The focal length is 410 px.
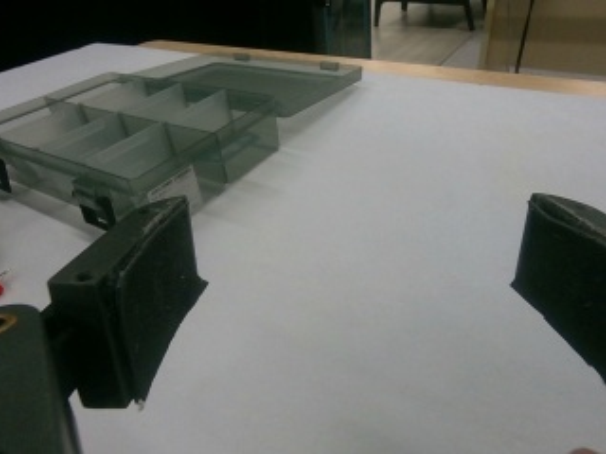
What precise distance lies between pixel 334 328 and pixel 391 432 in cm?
5.1

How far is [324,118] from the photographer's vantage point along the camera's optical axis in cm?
36.5

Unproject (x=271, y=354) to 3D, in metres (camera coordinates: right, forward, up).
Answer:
(-0.013, 0.177, -0.055)

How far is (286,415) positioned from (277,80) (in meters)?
0.368

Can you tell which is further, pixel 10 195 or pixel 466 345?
pixel 10 195

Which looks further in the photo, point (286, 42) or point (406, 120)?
point (286, 42)

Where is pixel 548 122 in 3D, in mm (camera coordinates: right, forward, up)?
(194, 314, 83)

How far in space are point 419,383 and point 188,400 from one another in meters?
0.091

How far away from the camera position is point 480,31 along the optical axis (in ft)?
9.756

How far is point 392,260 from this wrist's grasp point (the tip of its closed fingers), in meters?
0.107

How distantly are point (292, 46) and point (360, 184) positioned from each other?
1442 mm

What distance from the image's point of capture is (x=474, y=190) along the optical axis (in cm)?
25.4

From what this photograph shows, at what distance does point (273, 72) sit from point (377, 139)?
203 mm

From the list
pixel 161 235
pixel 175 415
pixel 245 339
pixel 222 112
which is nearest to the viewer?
pixel 161 235

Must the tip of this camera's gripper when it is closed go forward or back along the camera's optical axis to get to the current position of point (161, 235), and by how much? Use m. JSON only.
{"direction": "back", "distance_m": 0.027}

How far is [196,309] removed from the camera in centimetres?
20.3

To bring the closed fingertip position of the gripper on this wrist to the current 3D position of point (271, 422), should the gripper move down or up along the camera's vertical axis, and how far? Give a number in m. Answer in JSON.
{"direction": "down", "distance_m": 0.067}

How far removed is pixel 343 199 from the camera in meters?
0.262

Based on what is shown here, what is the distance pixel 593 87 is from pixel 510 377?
0.384 m

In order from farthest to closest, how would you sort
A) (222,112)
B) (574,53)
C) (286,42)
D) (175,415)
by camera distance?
1. (286,42)
2. (574,53)
3. (222,112)
4. (175,415)

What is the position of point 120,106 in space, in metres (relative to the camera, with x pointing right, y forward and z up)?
(-0.154, 0.357, 0.102)

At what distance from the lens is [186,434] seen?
0.154 metres

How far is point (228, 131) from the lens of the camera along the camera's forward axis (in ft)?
0.884

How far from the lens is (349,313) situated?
19.0 cm

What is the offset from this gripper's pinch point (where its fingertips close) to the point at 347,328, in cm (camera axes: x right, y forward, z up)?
(0.5, 7.2, -3.9)

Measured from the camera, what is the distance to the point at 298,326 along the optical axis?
0.615 ft

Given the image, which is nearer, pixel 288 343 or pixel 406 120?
pixel 288 343
